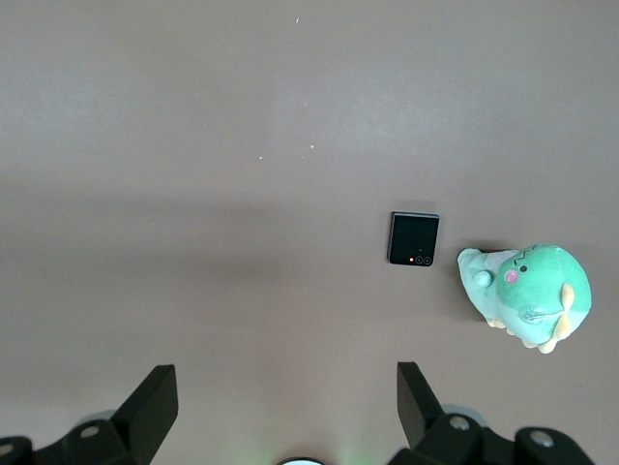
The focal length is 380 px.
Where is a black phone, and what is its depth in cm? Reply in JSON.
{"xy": [413, 230], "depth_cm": 59.1}
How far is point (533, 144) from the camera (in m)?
0.566
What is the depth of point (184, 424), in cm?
67.8
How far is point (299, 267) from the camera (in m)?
0.613
